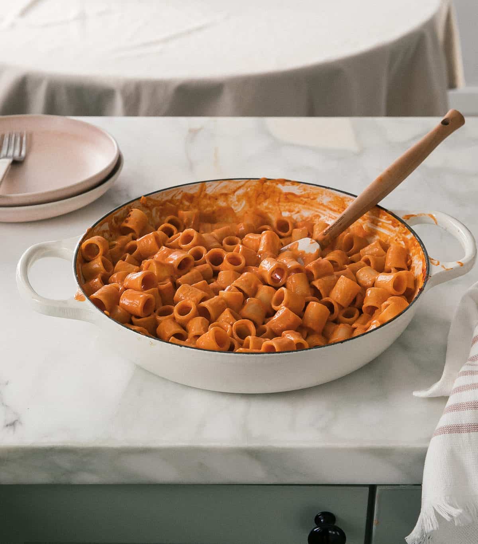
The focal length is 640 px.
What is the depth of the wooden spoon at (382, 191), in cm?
88.9
